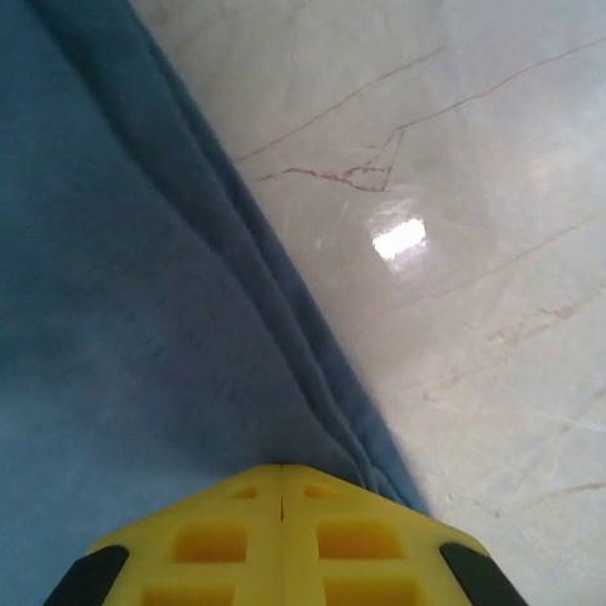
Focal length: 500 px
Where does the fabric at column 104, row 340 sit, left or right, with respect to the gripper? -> Easy: left.
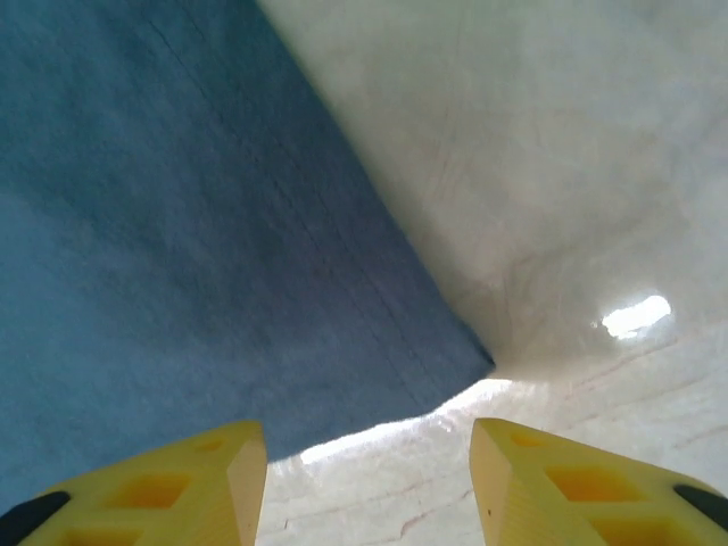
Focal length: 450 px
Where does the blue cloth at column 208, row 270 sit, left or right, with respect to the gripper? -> Easy: left.
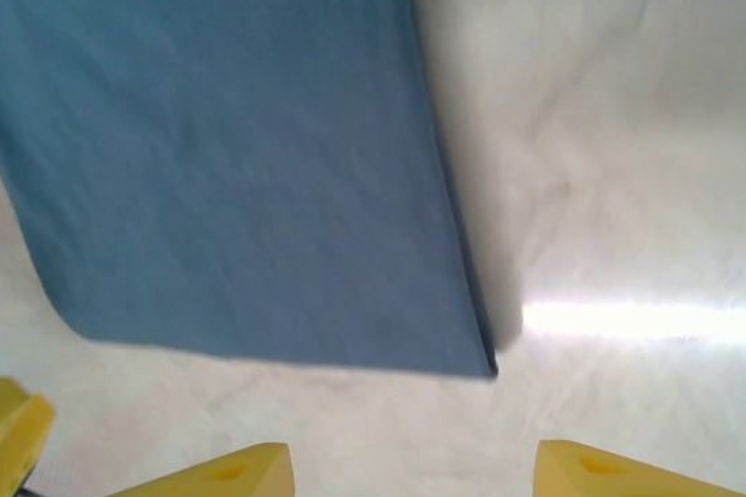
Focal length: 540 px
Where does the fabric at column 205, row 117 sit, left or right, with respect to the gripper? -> Easy: left.
